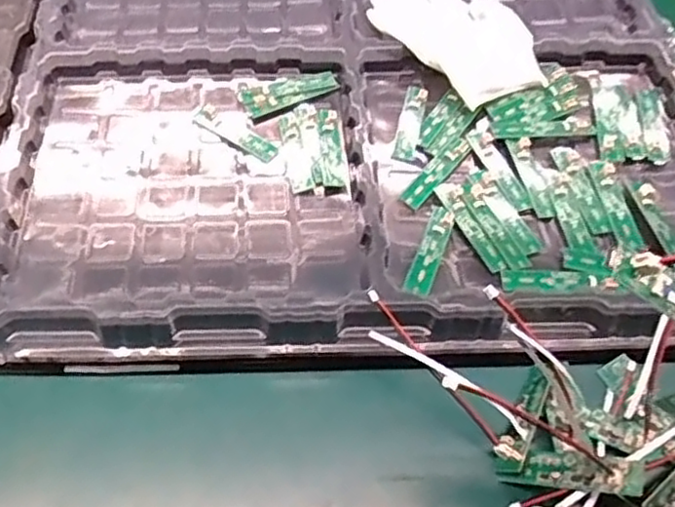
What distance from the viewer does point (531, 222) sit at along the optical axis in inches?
20.30

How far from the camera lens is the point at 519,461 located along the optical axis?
0.422 metres

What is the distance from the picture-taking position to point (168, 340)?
432 millimetres

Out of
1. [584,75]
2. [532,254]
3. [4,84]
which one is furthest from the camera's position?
[584,75]

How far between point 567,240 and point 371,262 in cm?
15.8

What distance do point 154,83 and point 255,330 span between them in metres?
0.273

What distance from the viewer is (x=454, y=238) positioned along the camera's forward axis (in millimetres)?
496

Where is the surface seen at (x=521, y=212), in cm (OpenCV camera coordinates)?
(13.8, -3.1, 52.1)

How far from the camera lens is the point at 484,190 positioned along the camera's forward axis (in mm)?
523

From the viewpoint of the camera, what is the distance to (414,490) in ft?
1.391

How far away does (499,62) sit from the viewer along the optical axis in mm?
610

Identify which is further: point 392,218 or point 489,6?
point 489,6

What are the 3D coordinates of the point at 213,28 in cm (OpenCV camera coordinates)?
(-11.8, -21.2, 63.0)

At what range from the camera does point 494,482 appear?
0.426 meters

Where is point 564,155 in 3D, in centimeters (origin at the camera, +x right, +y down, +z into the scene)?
(17.8, -7.7, 55.0)

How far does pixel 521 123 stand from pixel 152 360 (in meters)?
0.353

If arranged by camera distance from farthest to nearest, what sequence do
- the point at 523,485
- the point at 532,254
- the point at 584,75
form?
the point at 584,75 > the point at 532,254 > the point at 523,485

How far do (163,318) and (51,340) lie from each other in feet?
0.264

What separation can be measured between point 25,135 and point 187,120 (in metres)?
0.129

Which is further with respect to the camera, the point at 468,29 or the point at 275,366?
the point at 468,29

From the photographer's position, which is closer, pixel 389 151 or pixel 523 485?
pixel 523 485

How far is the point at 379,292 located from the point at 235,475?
153 mm

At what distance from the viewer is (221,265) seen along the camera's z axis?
0.474 m
